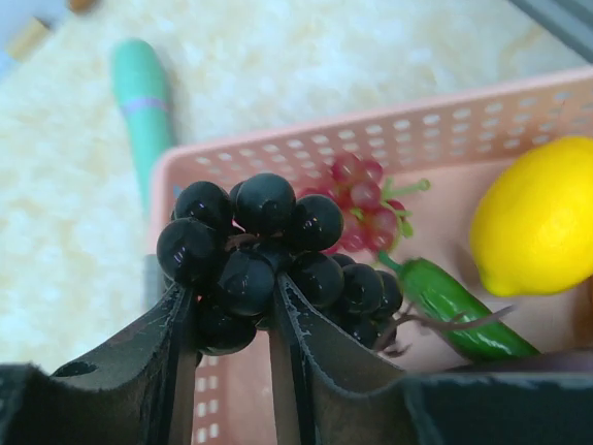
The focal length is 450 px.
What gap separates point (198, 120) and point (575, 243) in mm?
276

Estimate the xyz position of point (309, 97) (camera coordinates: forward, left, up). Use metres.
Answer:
(0.347, -0.009, 0.096)

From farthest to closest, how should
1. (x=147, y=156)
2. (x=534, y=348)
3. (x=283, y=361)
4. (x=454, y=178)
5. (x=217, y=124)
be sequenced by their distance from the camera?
1. (x=217, y=124)
2. (x=147, y=156)
3. (x=454, y=178)
4. (x=534, y=348)
5. (x=283, y=361)

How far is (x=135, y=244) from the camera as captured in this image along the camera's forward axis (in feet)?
1.176

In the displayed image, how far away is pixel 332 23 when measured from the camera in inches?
14.07

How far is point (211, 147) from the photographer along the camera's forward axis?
261mm

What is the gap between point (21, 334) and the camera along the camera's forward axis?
36.9 centimetres

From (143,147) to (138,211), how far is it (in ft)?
0.196

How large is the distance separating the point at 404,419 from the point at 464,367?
0.827ft

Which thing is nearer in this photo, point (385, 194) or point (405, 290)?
point (405, 290)

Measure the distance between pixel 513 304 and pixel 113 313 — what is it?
28.5 centimetres

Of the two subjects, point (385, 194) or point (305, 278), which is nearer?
point (305, 278)

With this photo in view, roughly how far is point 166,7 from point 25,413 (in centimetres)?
45.1

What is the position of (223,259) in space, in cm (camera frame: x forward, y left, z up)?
(13.1, 2.2, -1.1)

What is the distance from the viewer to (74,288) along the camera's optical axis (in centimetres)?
36.4

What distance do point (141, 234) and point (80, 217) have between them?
0.227 ft

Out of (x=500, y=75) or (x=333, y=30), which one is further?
(x=333, y=30)

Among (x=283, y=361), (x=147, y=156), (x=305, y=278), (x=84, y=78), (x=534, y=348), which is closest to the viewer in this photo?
(x=283, y=361)

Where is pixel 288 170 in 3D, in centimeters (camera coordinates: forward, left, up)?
(29.3, 0.6, 3.4)

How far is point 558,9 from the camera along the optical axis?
319mm

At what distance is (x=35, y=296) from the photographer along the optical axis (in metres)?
0.374

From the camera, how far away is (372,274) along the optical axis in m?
0.156

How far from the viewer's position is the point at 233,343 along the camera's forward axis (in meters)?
0.132
